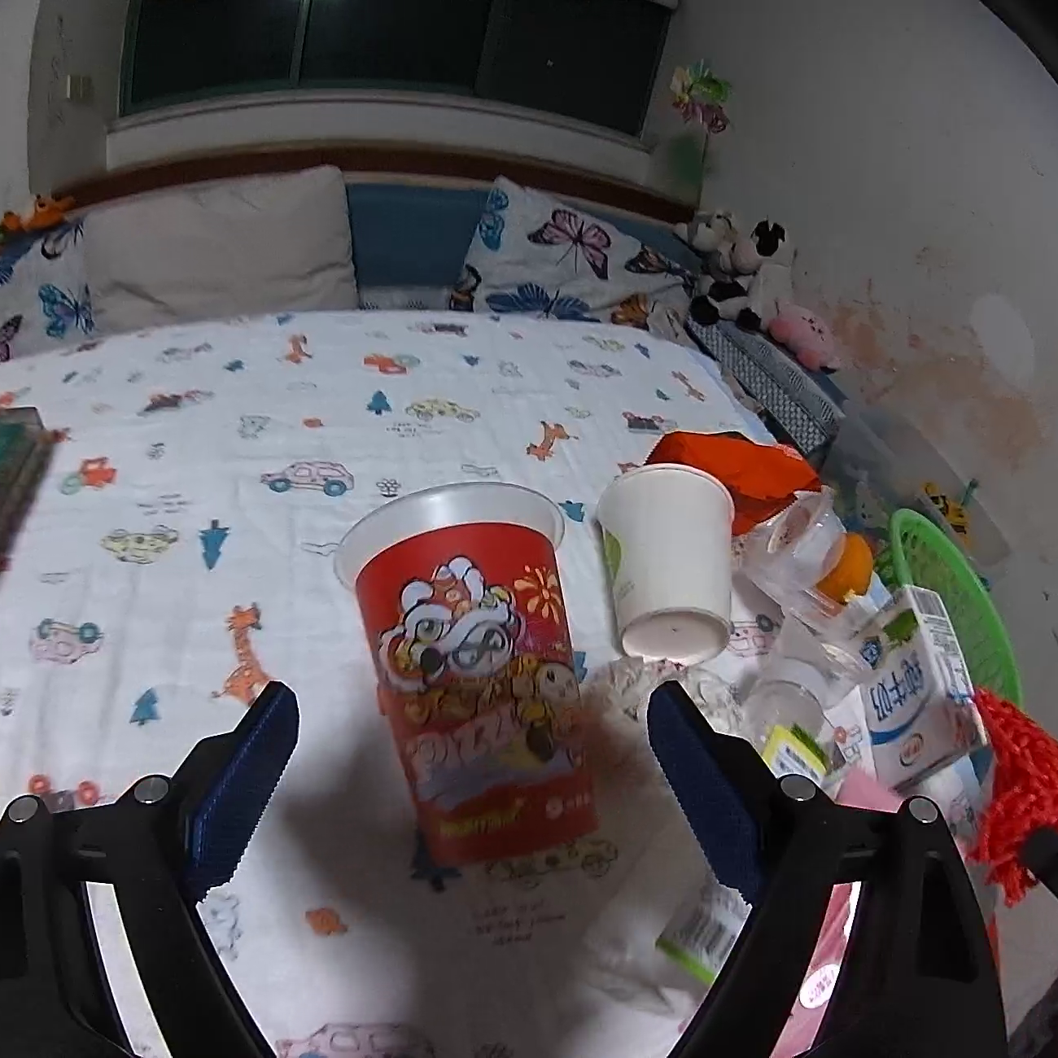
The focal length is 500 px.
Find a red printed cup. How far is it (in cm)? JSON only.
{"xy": [453, 574], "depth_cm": 15.4}
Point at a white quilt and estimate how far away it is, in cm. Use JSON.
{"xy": [218, 456], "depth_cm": 28.4}
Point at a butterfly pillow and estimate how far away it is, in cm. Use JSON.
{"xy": [539, 255], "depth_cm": 98.0}
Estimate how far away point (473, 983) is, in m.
0.130
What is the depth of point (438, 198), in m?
0.951
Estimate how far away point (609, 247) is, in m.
1.009
